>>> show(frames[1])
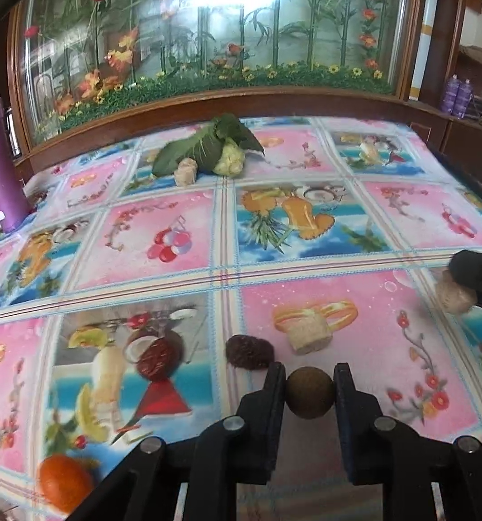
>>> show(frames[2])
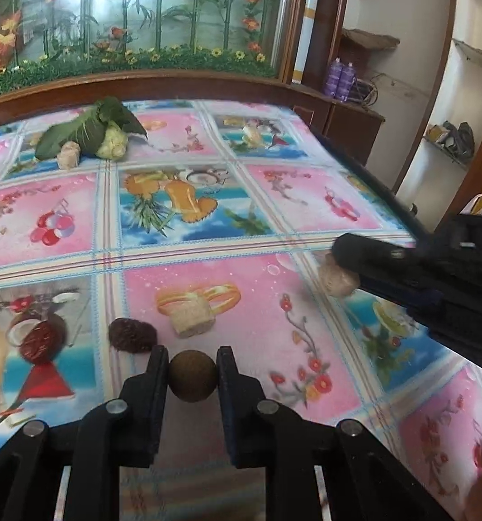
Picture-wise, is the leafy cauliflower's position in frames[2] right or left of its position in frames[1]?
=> Left
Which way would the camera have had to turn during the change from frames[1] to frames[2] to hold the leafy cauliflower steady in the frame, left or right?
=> Left
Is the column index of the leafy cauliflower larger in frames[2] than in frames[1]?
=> No
